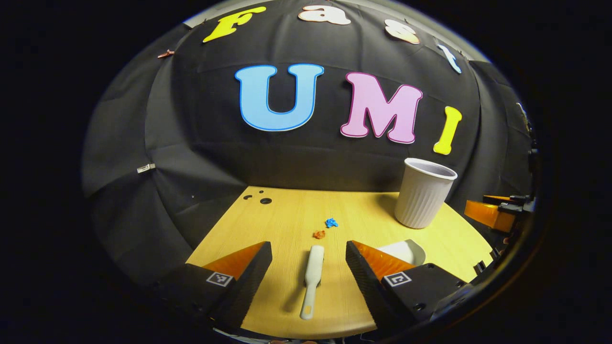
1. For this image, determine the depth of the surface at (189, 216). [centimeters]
Roughly 57.6 cm.
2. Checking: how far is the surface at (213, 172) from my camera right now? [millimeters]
It's roughly 677 mm from the lens.
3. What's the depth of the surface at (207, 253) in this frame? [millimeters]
Estimated at 326 mm.
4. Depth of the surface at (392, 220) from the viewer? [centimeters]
Maybe 50.5 cm.
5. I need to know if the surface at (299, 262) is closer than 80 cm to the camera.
Yes
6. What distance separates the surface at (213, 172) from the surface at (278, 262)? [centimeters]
~58.6 cm
